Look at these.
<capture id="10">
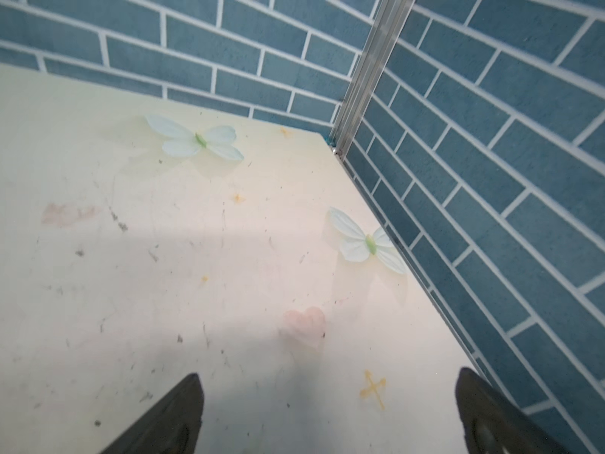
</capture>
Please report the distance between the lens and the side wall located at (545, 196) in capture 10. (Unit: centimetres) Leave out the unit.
23
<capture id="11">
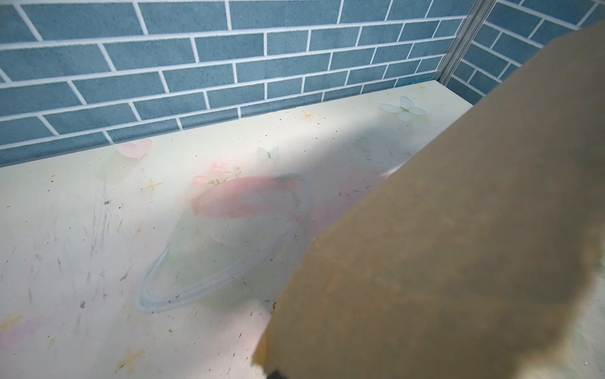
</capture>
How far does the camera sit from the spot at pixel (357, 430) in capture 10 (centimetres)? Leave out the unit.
16
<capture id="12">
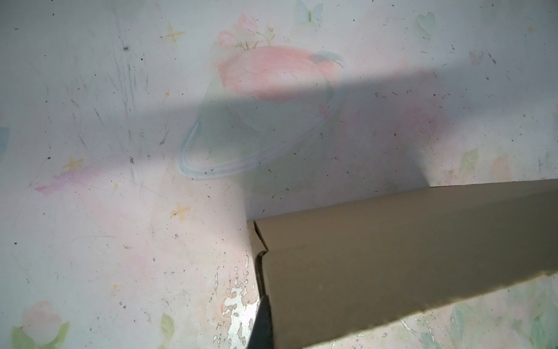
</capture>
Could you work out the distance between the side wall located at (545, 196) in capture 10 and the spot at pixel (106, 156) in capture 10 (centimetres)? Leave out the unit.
43
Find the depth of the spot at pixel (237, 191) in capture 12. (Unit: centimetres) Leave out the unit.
27
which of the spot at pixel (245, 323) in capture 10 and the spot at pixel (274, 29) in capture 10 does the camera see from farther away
spot at pixel (274, 29) in capture 10
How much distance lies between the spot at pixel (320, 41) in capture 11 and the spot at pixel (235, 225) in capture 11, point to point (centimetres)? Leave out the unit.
39
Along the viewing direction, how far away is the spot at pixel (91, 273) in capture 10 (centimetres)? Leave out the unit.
18
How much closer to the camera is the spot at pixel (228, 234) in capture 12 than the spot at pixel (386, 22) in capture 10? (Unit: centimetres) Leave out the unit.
14
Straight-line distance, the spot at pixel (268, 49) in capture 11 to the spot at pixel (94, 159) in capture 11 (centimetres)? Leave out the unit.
35
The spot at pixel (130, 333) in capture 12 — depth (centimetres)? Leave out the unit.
25
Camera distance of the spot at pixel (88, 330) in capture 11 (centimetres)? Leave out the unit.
22
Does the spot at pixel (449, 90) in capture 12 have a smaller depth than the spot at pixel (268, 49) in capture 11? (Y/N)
Y
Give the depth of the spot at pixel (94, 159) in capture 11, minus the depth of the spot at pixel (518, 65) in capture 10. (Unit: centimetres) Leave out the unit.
10
